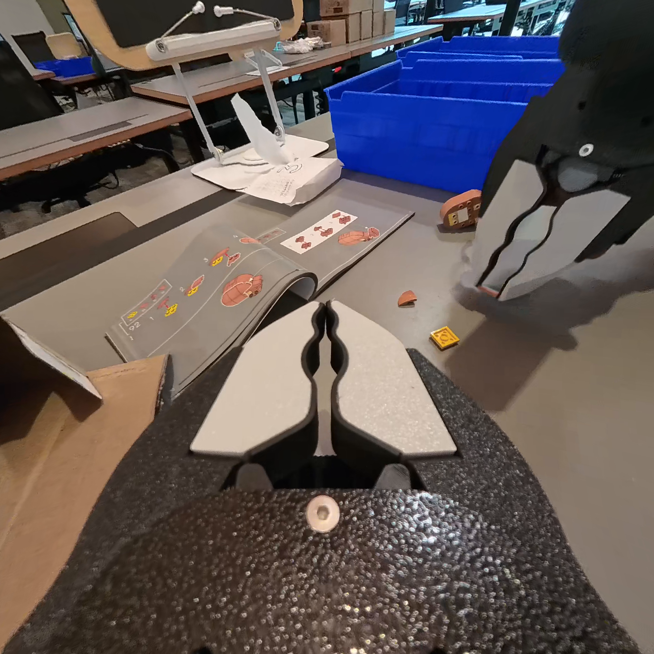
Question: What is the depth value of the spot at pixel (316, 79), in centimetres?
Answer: 179.9 centimetres.

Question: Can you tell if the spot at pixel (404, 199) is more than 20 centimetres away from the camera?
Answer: Yep.

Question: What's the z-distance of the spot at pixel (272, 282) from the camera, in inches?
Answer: 9.1 inches.

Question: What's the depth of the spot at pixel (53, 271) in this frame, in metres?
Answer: 0.335 metres.

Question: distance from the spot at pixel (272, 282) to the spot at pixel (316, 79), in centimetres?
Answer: 222.8 centimetres.

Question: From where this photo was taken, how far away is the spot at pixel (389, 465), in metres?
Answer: 0.060 metres.

